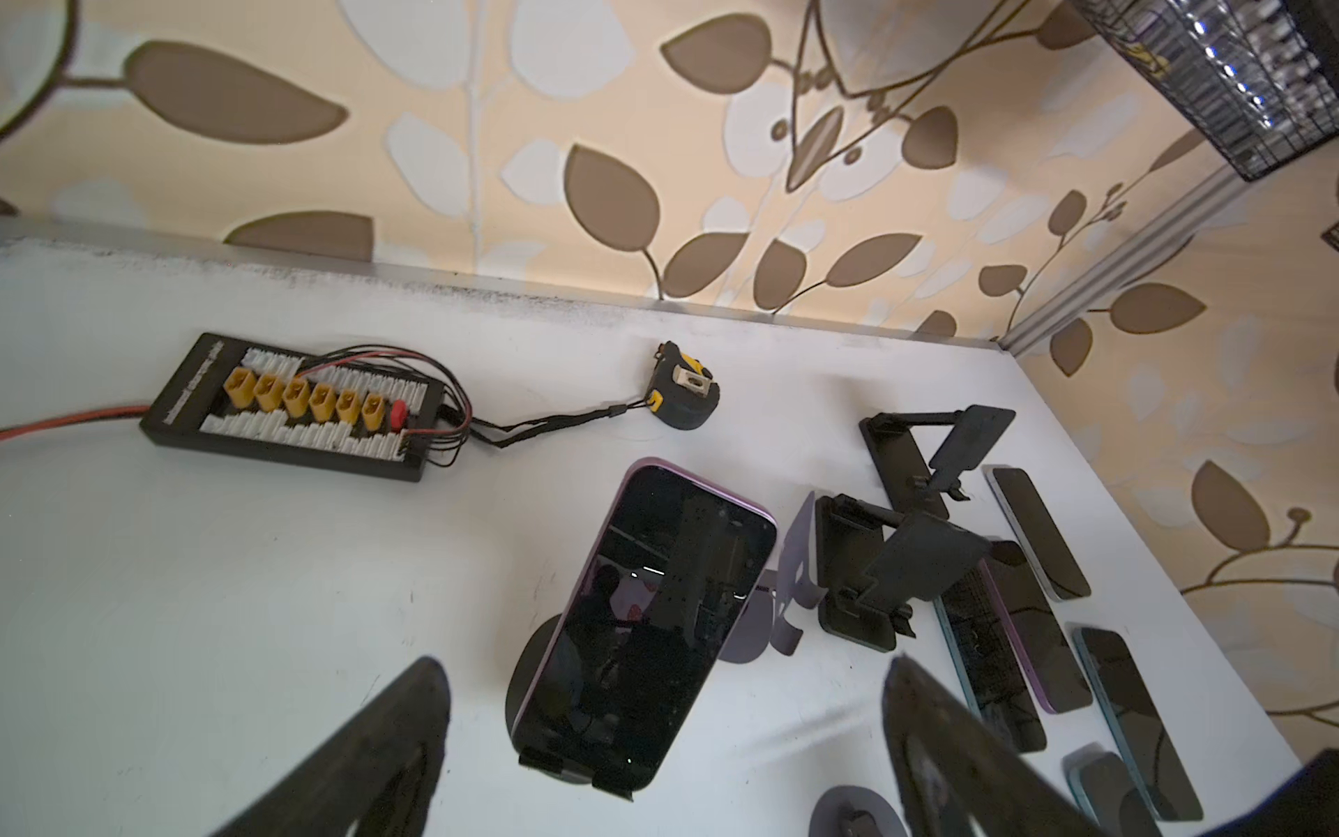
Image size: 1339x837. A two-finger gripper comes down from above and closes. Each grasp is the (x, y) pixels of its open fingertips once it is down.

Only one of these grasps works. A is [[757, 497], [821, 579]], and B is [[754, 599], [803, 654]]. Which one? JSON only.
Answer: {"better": "A", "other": "finger_hits_object"}

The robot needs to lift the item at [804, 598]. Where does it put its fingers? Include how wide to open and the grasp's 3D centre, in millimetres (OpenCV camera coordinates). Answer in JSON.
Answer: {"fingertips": [[762, 513], [814, 564]], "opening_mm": 45, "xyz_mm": [78, 74, 305]}

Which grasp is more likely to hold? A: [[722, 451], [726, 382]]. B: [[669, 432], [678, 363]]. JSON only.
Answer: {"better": "B", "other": "misses"}

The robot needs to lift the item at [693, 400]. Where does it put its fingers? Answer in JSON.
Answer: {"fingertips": [[639, 370], [716, 426]]}

